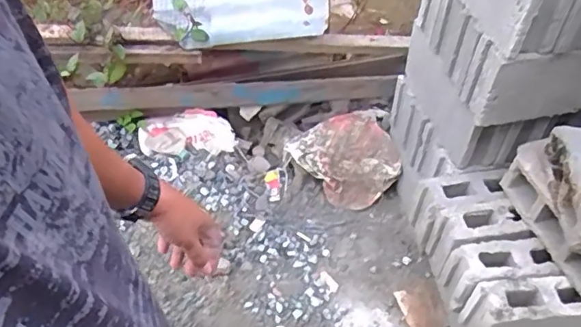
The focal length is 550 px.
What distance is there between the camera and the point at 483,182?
4.402 feet

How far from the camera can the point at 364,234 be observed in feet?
5.516

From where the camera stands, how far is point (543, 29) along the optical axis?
3.347 ft

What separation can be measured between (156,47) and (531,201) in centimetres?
100.2

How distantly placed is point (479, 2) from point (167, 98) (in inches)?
38.91

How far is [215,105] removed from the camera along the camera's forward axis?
177.9 centimetres

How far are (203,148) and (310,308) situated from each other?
633mm

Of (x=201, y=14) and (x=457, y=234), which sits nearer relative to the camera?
(x=457, y=234)

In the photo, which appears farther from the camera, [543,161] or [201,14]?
[201,14]

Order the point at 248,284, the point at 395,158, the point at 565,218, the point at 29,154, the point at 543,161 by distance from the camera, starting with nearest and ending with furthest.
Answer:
the point at 29,154 < the point at 565,218 < the point at 543,161 < the point at 248,284 < the point at 395,158

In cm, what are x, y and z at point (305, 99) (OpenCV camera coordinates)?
(4.7, -20.6, 176.1)

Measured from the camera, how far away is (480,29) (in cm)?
110.3

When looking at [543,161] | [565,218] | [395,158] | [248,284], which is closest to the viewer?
[565,218]

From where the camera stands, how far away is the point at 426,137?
4.892 feet

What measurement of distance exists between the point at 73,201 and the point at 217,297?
4.170 feet

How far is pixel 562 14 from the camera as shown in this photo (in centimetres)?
98.0

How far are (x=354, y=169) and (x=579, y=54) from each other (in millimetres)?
784

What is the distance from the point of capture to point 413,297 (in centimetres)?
151.7

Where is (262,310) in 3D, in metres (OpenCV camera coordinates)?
(-0.078, 0.403, 1.505)

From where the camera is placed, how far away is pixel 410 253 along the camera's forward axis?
163.2 cm

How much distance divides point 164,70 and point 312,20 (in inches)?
22.27

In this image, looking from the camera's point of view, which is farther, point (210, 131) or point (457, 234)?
point (210, 131)

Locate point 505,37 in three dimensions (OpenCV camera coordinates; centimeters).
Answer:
(40.4, -23.7, 102.8)
